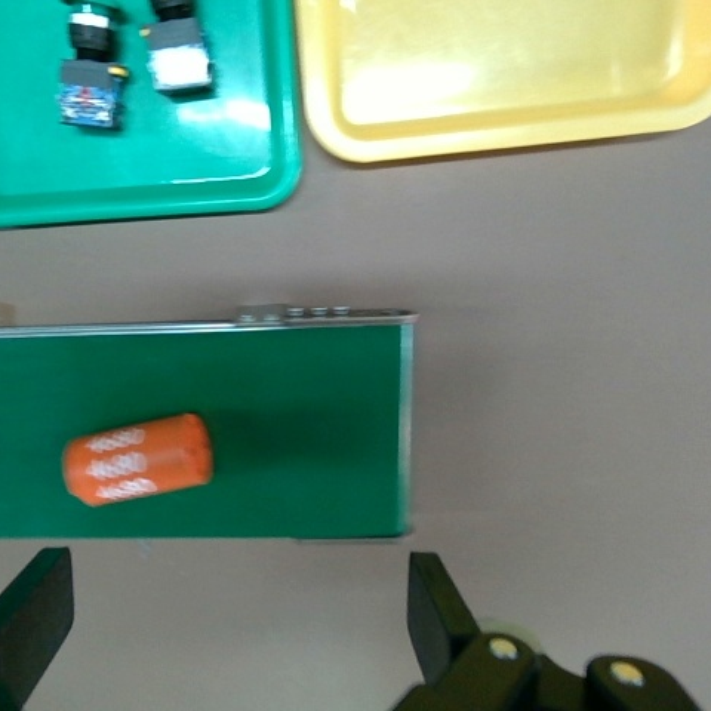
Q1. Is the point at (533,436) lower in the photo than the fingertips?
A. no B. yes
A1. A.

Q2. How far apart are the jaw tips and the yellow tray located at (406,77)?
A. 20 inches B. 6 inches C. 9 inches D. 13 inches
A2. D.

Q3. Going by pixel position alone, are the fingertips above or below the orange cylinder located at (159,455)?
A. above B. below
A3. B.

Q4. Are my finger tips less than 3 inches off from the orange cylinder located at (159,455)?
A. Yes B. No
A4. B.

